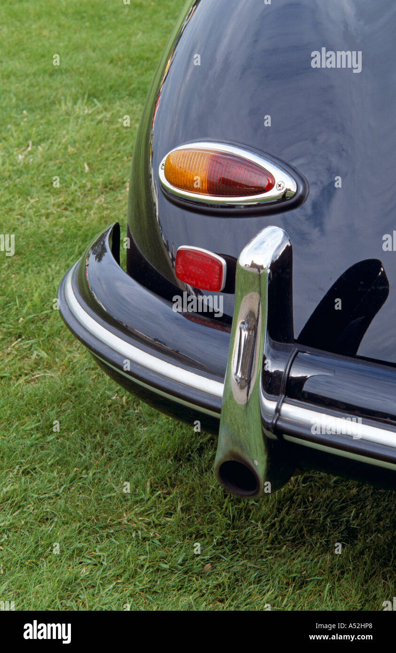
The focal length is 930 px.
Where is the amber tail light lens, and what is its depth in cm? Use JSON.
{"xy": [215, 174], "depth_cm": 103.2}
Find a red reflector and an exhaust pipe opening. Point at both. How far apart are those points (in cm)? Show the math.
Red reflector: pixel (200, 268), depth ≈ 105.9 cm
Exhaust pipe opening: pixel (238, 478), depth ≈ 102.3 cm
Offset in the image plane ≈ 23.8 cm
Depth offset = 105.9 - 102.3 = 3.6 cm
Straight-line distance = √(offset in the image plane² + depth offset²) = √(23.8² + 3.6²) = 24.1 cm
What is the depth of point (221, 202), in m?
1.04
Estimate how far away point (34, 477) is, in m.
1.35
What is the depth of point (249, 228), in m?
1.03
